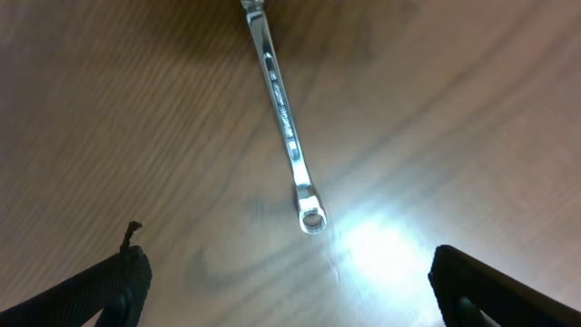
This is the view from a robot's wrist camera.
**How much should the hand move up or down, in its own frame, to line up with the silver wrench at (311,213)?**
47 mm down

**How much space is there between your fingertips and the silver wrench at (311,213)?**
Approx. 113 mm

